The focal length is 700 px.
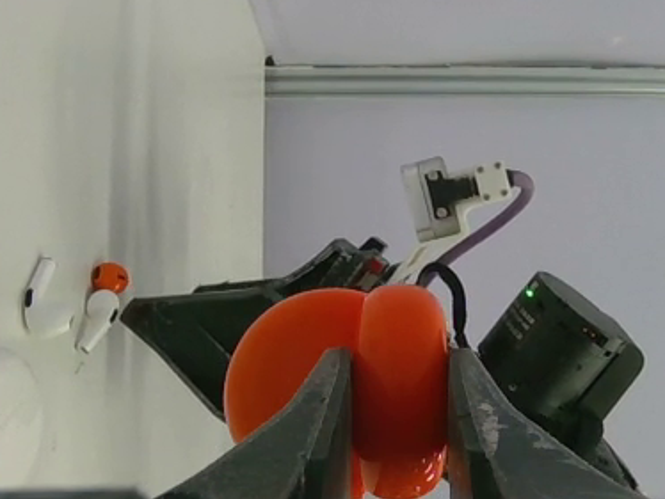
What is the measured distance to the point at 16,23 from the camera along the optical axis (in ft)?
0.890

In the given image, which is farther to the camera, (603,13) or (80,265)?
(603,13)

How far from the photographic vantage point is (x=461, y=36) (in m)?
0.833

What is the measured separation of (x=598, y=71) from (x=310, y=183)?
405 mm

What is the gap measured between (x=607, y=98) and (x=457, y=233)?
0.661m

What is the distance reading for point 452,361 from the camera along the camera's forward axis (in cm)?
13.3

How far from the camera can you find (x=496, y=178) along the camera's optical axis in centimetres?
33.7

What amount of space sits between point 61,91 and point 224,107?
1.086 feet

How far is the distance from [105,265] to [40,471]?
0.334 feet

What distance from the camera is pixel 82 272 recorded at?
0.324m

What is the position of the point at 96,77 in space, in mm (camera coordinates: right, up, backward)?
(-111, 82, -345)

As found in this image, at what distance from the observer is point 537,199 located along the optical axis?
88.5 centimetres

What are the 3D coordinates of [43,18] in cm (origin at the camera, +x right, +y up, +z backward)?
(-11.4, 9.2, -29.2)

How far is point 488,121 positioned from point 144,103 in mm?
585

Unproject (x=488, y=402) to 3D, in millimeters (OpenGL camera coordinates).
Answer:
(25, -24, -107)

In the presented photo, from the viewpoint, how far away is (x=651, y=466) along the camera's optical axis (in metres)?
0.828

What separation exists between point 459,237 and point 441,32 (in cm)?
54.7

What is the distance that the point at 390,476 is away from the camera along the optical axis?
14.0 centimetres

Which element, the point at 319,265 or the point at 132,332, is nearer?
the point at 319,265

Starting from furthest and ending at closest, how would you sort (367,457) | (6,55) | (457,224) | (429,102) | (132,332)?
(429,102) > (132,332) > (457,224) > (6,55) > (367,457)

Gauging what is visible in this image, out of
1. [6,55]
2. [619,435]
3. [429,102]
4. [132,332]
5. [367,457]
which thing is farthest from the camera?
[429,102]

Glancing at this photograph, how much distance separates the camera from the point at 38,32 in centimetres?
28.9

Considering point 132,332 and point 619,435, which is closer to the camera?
point 132,332
